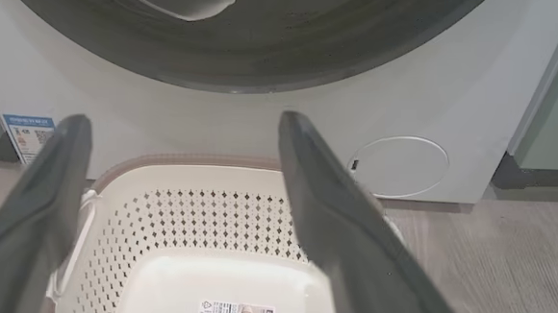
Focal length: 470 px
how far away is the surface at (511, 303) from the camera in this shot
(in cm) 61.8 centimeters.
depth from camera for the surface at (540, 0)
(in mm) 454 millimeters.
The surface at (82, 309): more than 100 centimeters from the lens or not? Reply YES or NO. NO.
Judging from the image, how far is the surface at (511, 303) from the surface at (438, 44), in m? 0.332 meters.
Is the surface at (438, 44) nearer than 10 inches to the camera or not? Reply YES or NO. NO.
